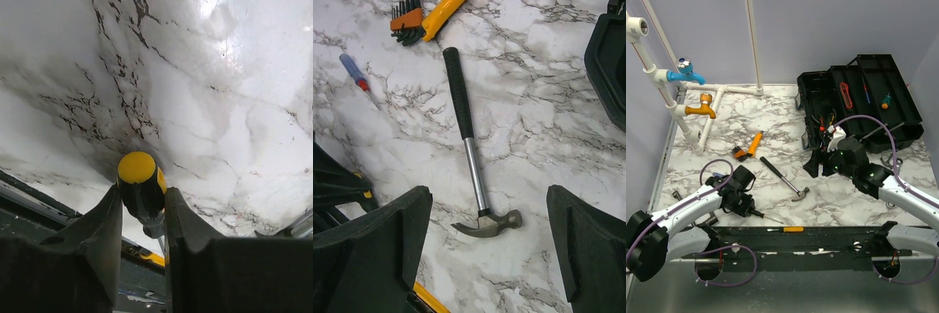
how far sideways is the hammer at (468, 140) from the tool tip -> left 0.030m
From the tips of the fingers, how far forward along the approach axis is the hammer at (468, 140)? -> about 0.133m
